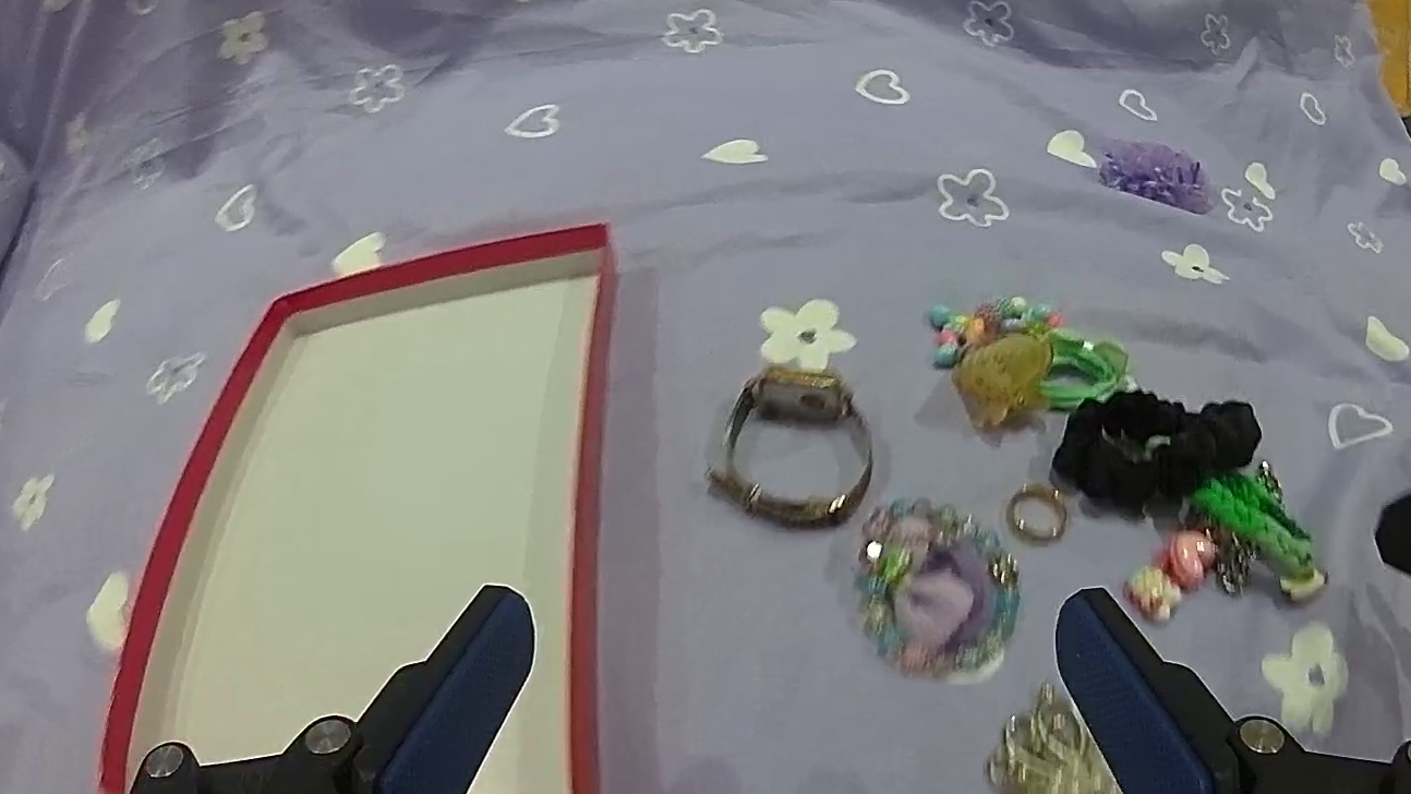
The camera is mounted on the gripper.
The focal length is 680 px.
Prompt: Is the gold square-faced wristwatch too wide for a 10 centimetres grip? (yes/no)
Response: no

Prompt: Moving the black scrunchie horizontally to reach the gold square-faced wristwatch: right or left?
Response: left

